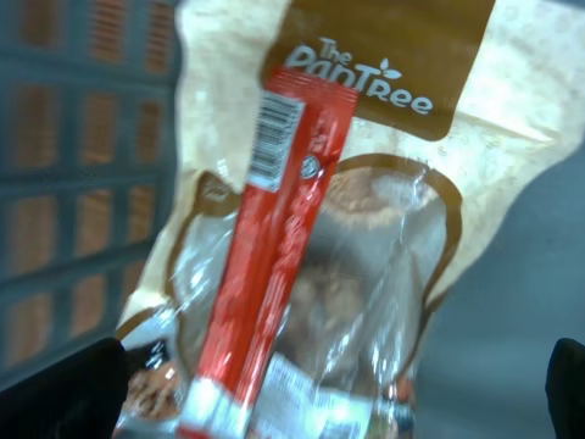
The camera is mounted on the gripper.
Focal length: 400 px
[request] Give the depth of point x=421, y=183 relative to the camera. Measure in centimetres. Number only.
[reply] 14
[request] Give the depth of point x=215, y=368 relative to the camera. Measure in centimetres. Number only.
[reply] 16
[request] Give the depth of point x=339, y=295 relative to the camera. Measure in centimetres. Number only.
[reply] 16
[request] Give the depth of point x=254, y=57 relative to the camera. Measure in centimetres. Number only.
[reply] 15
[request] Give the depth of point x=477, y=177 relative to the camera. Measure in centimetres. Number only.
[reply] 14
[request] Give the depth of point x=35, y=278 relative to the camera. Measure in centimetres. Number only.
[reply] 15
